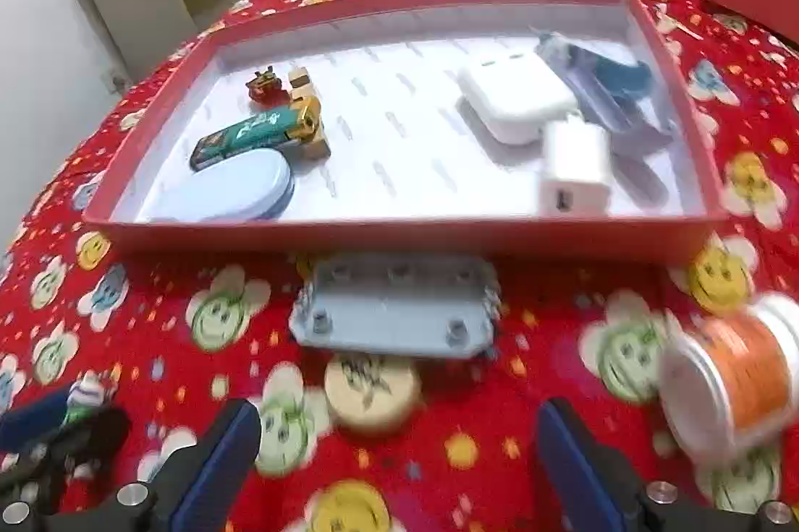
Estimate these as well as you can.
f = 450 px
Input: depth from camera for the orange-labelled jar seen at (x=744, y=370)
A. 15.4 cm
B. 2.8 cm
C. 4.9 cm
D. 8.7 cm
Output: D.
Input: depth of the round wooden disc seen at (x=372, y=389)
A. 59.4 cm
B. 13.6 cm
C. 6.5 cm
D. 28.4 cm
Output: B.
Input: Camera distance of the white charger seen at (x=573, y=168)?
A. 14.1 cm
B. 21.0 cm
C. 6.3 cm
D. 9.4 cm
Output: A.
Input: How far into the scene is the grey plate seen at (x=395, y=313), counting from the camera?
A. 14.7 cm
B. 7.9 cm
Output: A.
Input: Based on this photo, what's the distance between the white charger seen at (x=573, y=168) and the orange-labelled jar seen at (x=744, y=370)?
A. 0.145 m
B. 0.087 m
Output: B.
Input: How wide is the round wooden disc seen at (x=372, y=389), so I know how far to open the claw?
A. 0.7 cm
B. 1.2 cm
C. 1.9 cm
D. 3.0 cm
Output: D.
